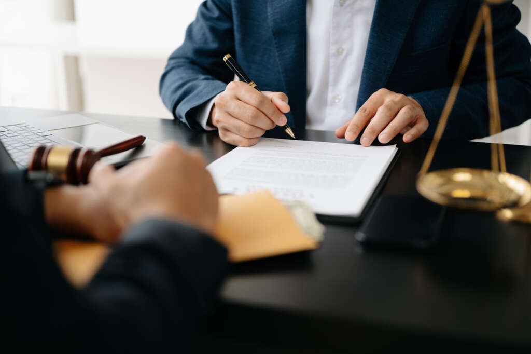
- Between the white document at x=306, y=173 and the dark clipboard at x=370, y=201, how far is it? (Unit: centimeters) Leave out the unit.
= 10.6
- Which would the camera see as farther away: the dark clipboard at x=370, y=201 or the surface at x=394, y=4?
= surface at x=394, y=4
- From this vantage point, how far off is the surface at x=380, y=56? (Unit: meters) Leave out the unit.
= 1.215
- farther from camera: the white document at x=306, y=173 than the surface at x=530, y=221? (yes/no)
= yes
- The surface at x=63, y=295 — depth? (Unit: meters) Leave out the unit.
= 0.577
